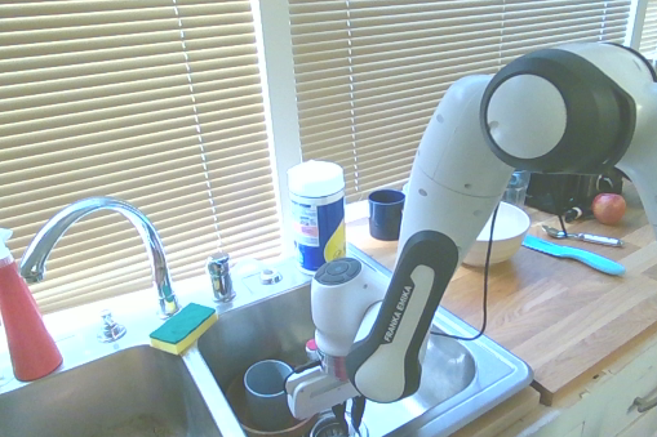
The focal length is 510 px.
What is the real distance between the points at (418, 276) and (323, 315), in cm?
21.5
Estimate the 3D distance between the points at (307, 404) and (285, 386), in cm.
4.9
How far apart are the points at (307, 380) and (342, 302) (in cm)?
16.0
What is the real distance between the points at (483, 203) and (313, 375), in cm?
40.5
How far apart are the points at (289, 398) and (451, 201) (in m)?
0.44
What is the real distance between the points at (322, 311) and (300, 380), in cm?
13.5
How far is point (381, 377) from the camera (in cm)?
61.0
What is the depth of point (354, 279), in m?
0.70
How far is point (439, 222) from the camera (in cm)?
54.7
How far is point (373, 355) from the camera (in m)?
0.61
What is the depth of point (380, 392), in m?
0.61
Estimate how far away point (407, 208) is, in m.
0.57
